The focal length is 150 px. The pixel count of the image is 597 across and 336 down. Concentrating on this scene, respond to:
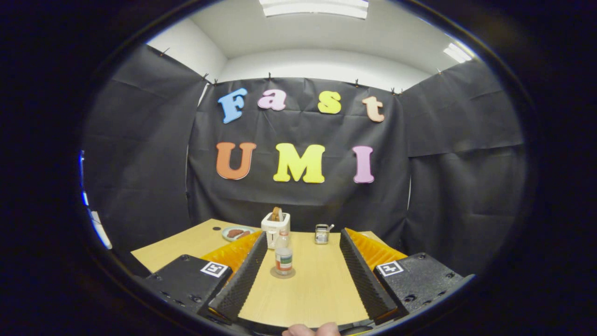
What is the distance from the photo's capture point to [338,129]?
112.2 cm

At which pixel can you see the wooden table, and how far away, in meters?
[186,245], 0.529 meters

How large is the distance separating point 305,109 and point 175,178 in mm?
1262

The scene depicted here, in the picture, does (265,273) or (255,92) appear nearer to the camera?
(265,273)

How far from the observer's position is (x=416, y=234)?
2.815 feet

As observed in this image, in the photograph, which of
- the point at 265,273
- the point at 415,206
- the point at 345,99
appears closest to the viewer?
the point at 265,273

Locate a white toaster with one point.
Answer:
[275,225]

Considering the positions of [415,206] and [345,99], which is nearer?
[415,206]

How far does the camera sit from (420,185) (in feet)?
3.019

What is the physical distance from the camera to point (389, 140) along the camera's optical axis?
1084mm

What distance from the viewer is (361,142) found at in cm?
109.1

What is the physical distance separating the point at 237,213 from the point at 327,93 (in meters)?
1.343

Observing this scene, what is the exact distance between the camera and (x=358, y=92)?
1.154 meters

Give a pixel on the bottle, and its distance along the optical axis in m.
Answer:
[283,254], 0.460 m

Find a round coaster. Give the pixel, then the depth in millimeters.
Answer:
[283,273], 465 millimeters

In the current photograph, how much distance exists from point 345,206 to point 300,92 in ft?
3.653

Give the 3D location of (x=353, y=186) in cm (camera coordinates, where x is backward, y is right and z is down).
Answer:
(-103.5, 35.7, 10.4)

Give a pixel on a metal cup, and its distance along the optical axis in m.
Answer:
[321, 234], 0.782 m

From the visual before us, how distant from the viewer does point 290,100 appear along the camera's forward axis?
3.733 feet

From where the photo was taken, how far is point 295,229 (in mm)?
1012

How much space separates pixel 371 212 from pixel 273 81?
152.8 cm

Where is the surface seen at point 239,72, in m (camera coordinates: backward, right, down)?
(-1.234, -0.710, -1.314)
